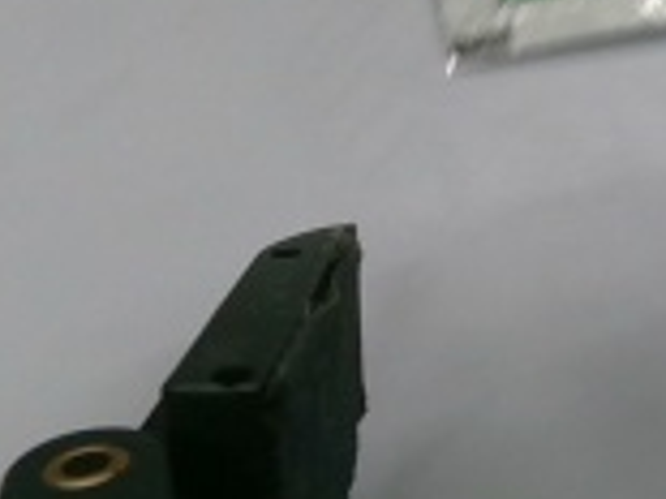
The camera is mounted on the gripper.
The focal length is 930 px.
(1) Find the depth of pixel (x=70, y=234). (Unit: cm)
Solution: about 14 centimeters
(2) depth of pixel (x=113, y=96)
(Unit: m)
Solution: about 0.15 meters
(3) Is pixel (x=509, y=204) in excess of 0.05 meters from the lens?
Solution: yes
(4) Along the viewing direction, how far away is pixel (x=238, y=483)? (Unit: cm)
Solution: about 7 centimeters
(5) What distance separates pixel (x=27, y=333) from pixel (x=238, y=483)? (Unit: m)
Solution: about 0.07 meters
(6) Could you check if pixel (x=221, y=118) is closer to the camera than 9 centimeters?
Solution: no
